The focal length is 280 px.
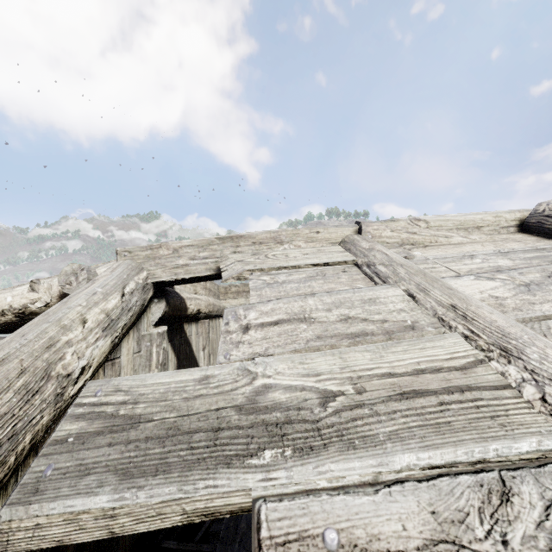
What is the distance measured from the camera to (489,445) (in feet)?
2.80

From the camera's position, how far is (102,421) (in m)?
1.09

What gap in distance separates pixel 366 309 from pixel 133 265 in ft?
7.75

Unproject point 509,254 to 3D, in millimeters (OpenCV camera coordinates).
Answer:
(2039, -185, 2412)

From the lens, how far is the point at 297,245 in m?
2.96

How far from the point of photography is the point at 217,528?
3023mm

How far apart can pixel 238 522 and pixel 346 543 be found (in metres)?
1.72

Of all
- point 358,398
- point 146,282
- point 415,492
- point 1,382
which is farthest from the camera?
point 146,282

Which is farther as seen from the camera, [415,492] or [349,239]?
[349,239]

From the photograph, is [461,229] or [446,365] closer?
[446,365]

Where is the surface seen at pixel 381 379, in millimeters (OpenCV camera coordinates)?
(431, 421, 1127)

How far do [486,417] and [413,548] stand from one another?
0.50m

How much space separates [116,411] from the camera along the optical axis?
1.13 m

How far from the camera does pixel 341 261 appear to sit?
96.7 inches

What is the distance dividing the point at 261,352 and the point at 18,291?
325 cm

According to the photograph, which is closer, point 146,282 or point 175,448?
point 175,448

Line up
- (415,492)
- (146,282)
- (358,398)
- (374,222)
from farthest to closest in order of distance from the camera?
1. (374,222)
2. (146,282)
3. (358,398)
4. (415,492)

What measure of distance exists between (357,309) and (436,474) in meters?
0.92

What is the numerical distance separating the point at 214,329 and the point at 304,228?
14.6 ft

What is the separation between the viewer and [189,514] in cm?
82

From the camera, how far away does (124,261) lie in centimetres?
287

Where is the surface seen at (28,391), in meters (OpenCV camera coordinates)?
(-1.21, 0.56, 1.35)

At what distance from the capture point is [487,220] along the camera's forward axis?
10.0ft
